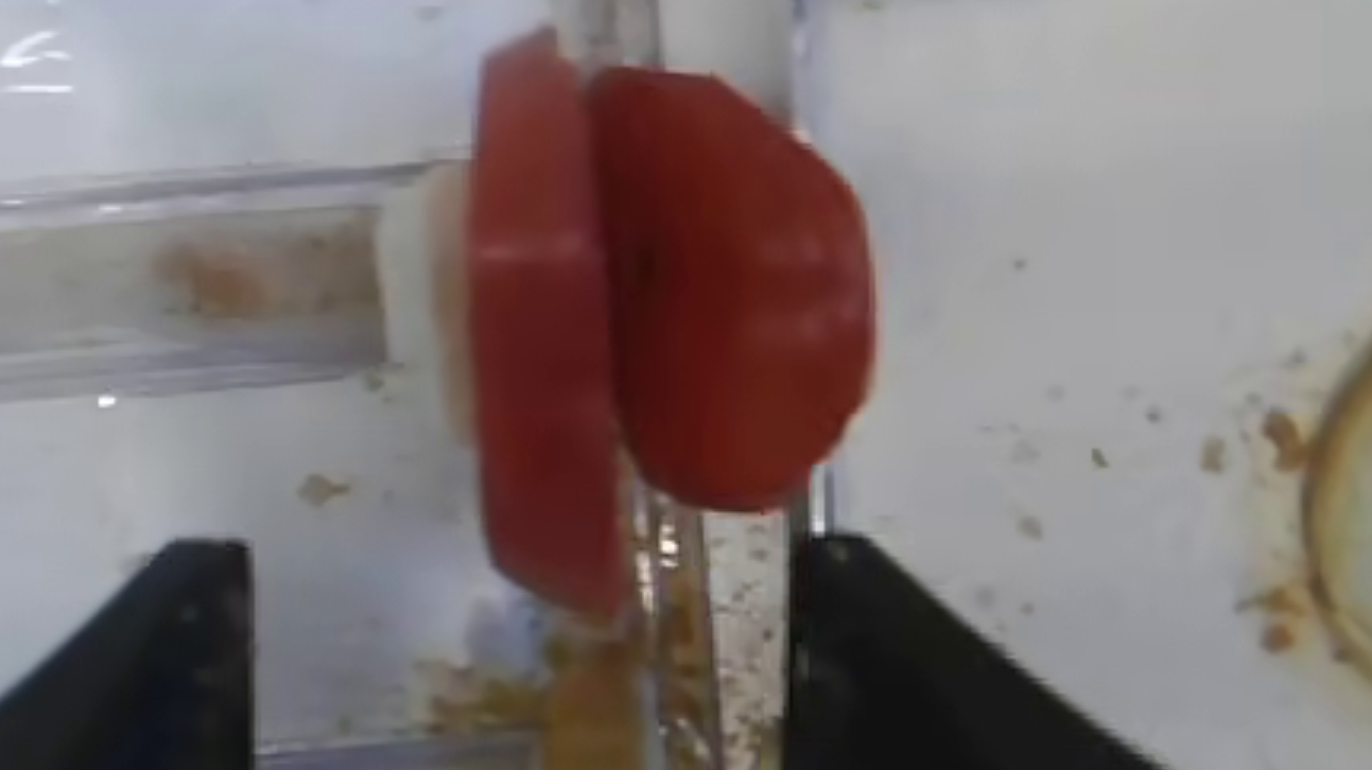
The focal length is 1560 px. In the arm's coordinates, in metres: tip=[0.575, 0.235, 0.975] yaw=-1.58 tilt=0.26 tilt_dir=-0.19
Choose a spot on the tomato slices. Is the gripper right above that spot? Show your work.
Tomato slices: at (666, 316)
Going straight down, the gripper lands at: (483, 436)
Error right in the picture ≈ 0.024 m
Error up in the picture ≈ 0.015 m
Picture right, in the arm's axes = (cos(yaw), sin(yaw)) = (cos(-1.58), sin(-1.58)) = (-0.009, -1.000)
Picture up, in the arm's axes = (-sin(yaw), cos(yaw)) = (1.000, -0.009)
Move = error right × picture right + error up × picture up = 0.024 × (-0.009, -1.000) + 0.015 × (1.000, -0.009) = (0.015, -0.024) m
New position = tip + move = (0.575, 0.235) + (0.015, -0.024) = (0.590, 0.211) m
Distance to move = √(0.015² + (-0.024)²) = 0.028 m
Lined up (within 0.02 m)? 0.028 ≥ 0.02, so no
